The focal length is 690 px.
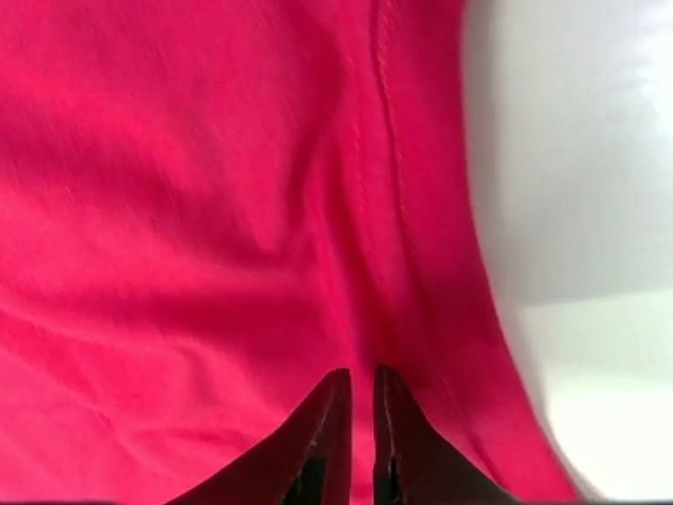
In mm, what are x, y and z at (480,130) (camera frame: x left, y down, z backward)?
(-26, -22, -123)

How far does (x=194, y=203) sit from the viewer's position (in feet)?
0.490

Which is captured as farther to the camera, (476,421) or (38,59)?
(476,421)

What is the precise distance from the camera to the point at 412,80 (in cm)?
12.1

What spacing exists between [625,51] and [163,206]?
0.097 metres

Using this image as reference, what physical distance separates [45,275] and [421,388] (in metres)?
0.094

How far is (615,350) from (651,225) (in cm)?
3.3

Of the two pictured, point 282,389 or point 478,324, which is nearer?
point 478,324

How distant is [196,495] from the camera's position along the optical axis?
0.267 feet

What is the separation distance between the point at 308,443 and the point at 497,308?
0.064m

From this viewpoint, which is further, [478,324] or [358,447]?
[358,447]

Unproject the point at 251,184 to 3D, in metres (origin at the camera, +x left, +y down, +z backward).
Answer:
(0.017, -0.014, -0.144)

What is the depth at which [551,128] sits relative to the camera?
119mm

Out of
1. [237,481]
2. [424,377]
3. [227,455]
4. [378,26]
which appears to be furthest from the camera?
[227,455]

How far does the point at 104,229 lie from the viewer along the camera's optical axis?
15.7cm

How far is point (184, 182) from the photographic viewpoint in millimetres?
147

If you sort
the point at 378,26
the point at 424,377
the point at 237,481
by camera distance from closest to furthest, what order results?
1. the point at 237,481
2. the point at 378,26
3. the point at 424,377

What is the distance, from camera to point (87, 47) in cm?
13.5

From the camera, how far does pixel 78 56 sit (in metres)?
0.136

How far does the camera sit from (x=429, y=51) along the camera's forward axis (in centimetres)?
11.7

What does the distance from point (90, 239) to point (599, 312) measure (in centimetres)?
11.3

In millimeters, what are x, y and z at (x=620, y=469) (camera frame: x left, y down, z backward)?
(-72, 55, -166)
